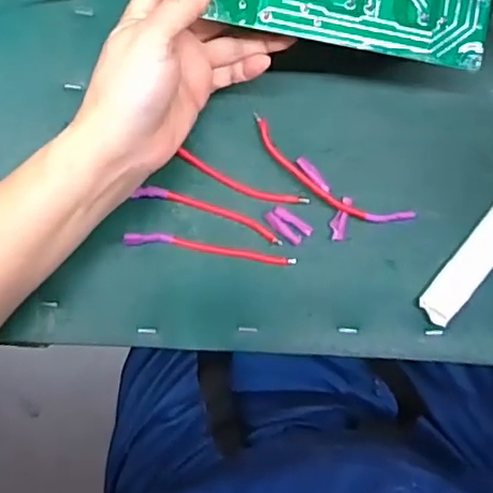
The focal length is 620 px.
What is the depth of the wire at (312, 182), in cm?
36.2
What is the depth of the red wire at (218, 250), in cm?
35.5
